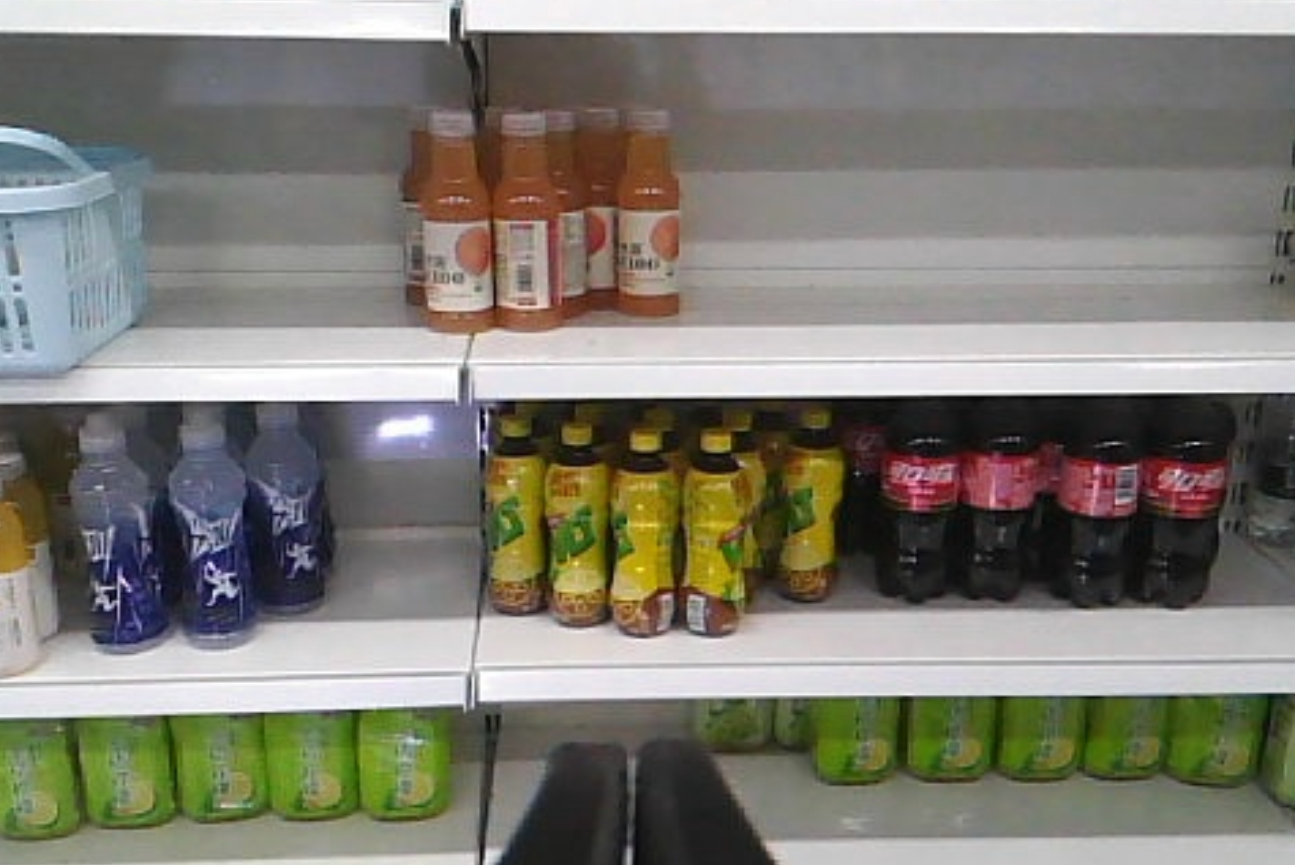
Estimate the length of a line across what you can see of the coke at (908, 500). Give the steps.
True span ≈ 7.7 cm
Endpoints: (880, 497), (956, 505)
Apparent span = √((956 − 880)² + (505 − 497)²) = 76 px
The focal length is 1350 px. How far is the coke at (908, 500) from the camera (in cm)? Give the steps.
Distance = focal length × true span ÷ apparent span = 1350 × 7.7 ÷ 76 = 136.8 cm
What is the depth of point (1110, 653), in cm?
131.3
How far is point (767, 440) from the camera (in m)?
1.38
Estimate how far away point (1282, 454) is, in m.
1.55
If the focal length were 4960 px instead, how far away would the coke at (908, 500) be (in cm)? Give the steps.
Distance = focal length × true span ÷ apparent span = 4960 × 7.7 ÷ 76 = 502.5 cm
